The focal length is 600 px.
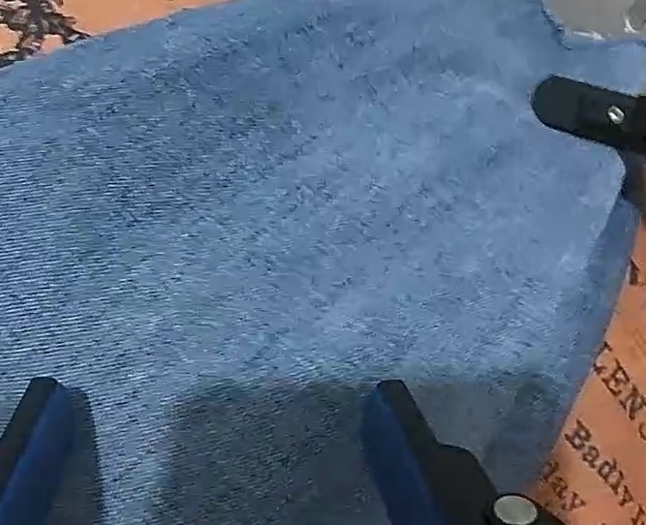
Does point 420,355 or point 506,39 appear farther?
point 506,39

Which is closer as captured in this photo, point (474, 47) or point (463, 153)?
point (463, 153)

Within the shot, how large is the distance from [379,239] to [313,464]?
5.6cm

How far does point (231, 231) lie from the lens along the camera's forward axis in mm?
134

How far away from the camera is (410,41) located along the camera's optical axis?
0.178 m

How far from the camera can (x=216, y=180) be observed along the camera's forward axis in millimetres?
138

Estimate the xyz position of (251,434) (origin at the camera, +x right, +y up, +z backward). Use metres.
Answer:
(-0.014, -0.034, -0.115)

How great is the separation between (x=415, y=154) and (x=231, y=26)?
0.200 feet

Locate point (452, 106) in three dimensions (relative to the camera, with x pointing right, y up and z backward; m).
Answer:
(0.040, 0.046, -0.172)

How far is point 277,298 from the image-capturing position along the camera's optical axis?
0.130m

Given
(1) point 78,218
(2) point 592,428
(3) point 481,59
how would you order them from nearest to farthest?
(1) point 78,218 < (2) point 592,428 < (3) point 481,59

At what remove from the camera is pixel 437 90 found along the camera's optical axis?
0.567 ft

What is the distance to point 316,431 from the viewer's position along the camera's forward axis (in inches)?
4.62

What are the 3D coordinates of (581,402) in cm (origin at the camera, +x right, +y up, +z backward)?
(7.2, -3.8, -15.0)

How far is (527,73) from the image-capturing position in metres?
0.194

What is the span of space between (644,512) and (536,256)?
80mm

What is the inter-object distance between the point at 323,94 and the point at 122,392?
9.4 centimetres

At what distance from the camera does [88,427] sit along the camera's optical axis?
10.7 centimetres

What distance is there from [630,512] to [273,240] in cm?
12.2

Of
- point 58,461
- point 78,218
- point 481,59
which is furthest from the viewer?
point 481,59

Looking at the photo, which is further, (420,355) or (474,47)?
(474,47)

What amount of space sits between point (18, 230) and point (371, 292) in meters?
0.080

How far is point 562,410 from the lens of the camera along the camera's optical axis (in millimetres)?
138
